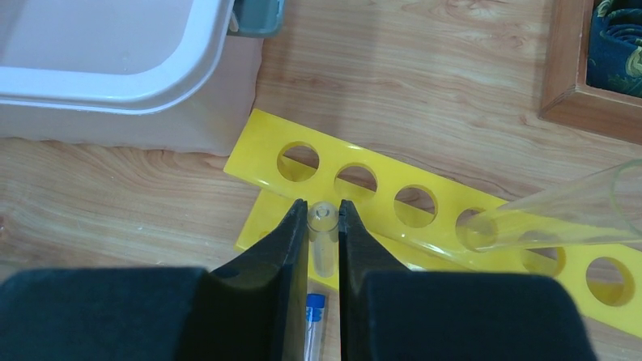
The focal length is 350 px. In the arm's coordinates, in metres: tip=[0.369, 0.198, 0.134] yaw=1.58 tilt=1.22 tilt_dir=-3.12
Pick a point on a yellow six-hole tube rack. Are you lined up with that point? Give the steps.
Yellow six-hole tube rack: at (639, 306)
Spot straight below the gripper: (334, 244)
Offset right in the image ≈ 0.144 m
Offset up in the image ≈ -0.038 m
Image right, in the arm's axes = (cos(yaw), sin(yaw)) = (cos(1.58), sin(1.58)) = (-0.009, 1.000)
Image up, in the arm's axes = (-sin(yaw), cos(yaw)) = (-1.000, -0.009)
Move = offset right * image right + offset up * image up = 0.144 * (-0.009, 1.000) + (-0.038) * (-1.000, -0.009) = (0.037, 0.144) m
New position = tip + move = (0.369, 0.198) + (0.037, 0.144) = (0.406, 0.342) m
Length of the move = sqrt(0.037^2 + 0.144^2) = 0.149 m
Lined up (within 0.02 m)? 0.149 >= 0.02, so no
